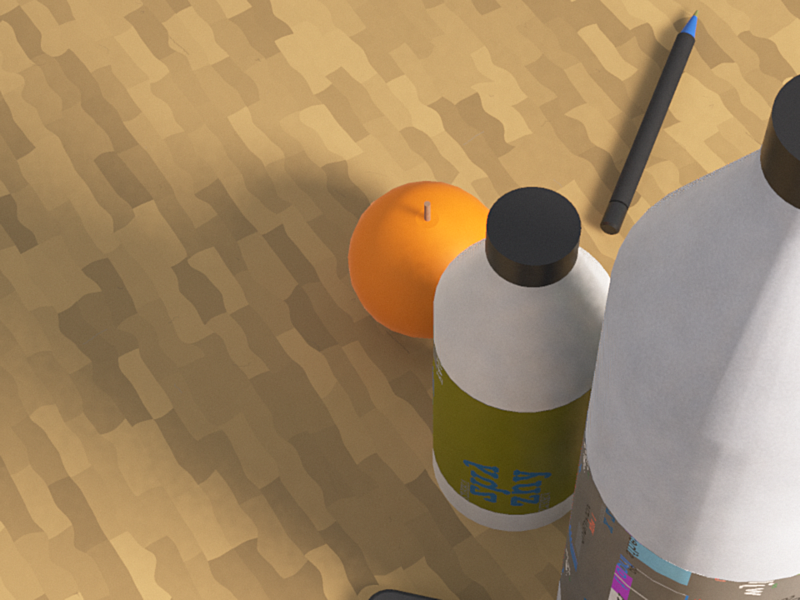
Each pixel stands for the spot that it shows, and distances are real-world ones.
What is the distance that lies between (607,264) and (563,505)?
119 millimetres

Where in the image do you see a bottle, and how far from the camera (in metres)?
[516,362], 0.570 metres

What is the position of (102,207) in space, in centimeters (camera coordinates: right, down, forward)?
(-12.8, -4.0, 75.3)

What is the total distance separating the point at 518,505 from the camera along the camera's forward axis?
65.1 centimetres

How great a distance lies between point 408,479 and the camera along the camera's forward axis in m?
0.683

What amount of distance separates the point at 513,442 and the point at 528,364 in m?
0.048

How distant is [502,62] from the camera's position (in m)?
0.792

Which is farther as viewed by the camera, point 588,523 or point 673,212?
point 588,523

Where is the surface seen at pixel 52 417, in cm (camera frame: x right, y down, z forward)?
(-14.0, 4.7, 70.0)

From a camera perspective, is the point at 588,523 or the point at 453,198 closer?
the point at 588,523

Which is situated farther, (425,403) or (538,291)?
(425,403)

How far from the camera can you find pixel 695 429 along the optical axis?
43.2 centimetres

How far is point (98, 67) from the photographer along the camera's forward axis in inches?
31.26

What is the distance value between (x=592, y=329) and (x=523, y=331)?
25 millimetres

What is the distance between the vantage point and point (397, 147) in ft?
2.519

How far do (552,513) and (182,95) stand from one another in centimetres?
26.2

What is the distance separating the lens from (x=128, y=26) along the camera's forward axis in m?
0.807

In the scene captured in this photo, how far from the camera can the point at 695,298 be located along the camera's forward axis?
1.381 feet
